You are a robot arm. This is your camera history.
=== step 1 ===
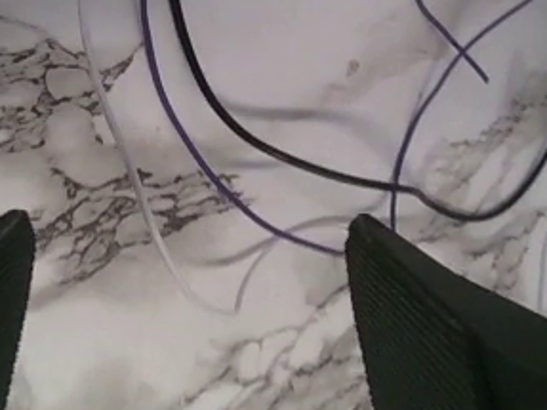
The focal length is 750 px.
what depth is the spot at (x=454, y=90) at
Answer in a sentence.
I'd estimate 271 mm.
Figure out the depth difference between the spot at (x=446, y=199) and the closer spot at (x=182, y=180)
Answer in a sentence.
The spot at (x=446, y=199) sits 72 mm further back.
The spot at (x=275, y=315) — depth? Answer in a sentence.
That's 235 mm.
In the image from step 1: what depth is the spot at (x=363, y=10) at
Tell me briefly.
238 mm or so.
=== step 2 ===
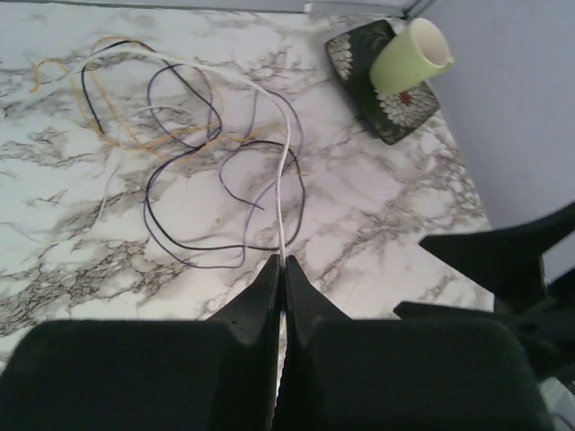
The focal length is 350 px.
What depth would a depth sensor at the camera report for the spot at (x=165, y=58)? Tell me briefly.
425 mm from the camera.
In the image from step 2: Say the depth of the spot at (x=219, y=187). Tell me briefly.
422 mm, roughly.
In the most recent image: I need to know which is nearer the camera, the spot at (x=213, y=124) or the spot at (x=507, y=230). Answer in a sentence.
The spot at (x=507, y=230) is in front.
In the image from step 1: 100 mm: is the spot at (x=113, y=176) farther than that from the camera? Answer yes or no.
yes
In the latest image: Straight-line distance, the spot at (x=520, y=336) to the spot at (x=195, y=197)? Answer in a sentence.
It's about 328 mm.
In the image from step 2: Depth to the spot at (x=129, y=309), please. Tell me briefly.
Roughly 345 mm.
